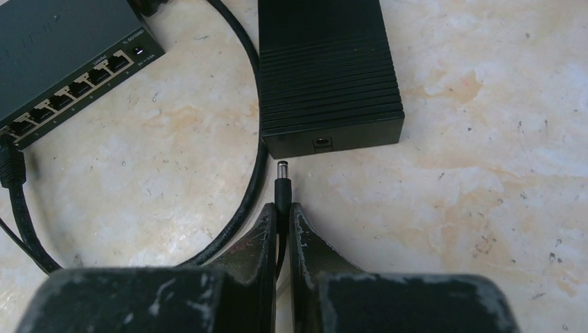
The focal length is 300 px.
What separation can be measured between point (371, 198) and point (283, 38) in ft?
0.310

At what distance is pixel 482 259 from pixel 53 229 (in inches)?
9.10

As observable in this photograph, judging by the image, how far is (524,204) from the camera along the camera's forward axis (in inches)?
5.30

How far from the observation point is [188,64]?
0.649ft

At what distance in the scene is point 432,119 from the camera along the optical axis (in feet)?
0.510

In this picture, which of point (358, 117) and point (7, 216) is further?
point (7, 216)

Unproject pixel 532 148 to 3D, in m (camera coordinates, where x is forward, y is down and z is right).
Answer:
(0.142, -0.009, 0.114)

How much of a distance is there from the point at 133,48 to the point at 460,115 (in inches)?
7.81

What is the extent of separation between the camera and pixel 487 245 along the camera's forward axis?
0.434ft

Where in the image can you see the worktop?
[485,104]

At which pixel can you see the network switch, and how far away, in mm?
(55,41), 193 mm

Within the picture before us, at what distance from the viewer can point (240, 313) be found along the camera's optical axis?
0.041 meters

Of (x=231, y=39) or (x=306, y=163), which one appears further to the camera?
(x=231, y=39)

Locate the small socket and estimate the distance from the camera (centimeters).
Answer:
(321, 143), 14.9 centimeters

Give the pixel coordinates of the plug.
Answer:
[281, 175]

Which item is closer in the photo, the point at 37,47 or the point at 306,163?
the point at 306,163

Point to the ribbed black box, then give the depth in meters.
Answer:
(326,69), 0.147 meters

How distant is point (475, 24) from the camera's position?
169mm

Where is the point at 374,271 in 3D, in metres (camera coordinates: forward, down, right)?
(0.137, 0.047, 0.037)

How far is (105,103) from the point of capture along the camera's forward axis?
0.201m

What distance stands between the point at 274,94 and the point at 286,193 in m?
0.049

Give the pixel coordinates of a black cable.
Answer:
[243, 202]

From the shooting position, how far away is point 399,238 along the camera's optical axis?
14.0 centimetres
